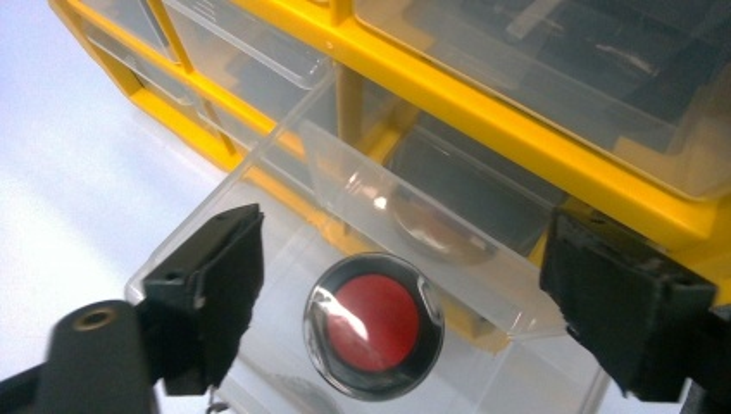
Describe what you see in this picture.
Between your black gripper fingers, an open clear plastic drawer of a yellow cabinet holds a round object with a red center and a black rim.
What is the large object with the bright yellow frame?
It is a storage cabinet with clear plastic drawers.
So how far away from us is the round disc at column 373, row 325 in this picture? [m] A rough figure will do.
0.16 m
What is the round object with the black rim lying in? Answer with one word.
Drawer
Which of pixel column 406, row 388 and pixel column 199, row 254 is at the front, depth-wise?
Pixel column 199, row 254
